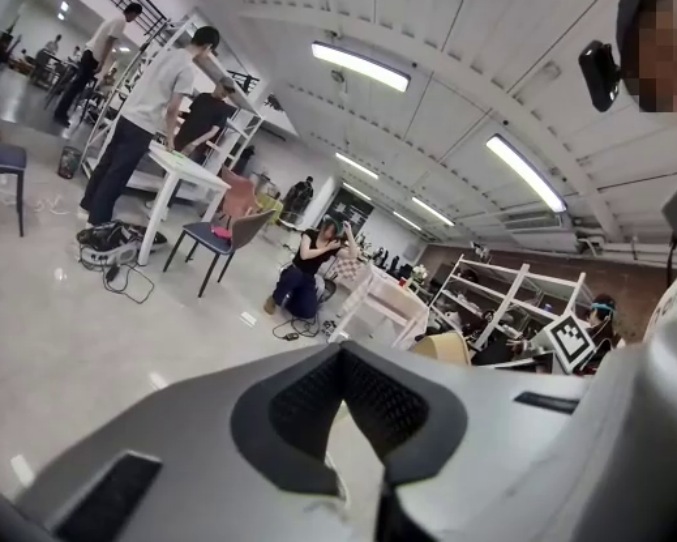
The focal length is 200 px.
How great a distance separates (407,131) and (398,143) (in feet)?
1.258

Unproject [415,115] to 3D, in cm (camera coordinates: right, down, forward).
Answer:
(107.2, -208.8, 208.5)

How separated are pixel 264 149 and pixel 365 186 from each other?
2.810m

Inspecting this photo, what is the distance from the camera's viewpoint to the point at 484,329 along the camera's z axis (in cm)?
246.0

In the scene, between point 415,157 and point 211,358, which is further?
point 415,157

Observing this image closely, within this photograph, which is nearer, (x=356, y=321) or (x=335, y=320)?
(x=335, y=320)

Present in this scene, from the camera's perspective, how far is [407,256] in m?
4.618

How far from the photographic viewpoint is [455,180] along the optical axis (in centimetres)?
293.9

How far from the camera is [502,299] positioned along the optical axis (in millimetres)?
2587

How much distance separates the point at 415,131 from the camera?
7.934ft

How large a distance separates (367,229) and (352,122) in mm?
2408

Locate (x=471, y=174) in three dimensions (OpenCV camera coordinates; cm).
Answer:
(216.2, -149.6, 257.2)

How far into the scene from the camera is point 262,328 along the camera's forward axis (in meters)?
1.408

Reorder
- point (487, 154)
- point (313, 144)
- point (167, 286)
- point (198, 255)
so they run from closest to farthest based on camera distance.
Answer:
point (167, 286) < point (198, 255) < point (487, 154) < point (313, 144)

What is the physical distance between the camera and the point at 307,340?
1610 mm

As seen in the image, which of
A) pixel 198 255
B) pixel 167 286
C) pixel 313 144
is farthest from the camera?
pixel 313 144

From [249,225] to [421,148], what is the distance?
121.18 inches

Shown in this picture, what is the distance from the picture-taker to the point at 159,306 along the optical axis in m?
0.927

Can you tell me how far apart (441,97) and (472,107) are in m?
0.373

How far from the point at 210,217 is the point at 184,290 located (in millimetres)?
658

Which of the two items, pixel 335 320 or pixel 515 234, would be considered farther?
pixel 515 234

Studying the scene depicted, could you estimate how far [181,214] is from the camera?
81.95 inches

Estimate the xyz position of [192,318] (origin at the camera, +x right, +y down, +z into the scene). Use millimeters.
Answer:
(-893, 312, 1044)
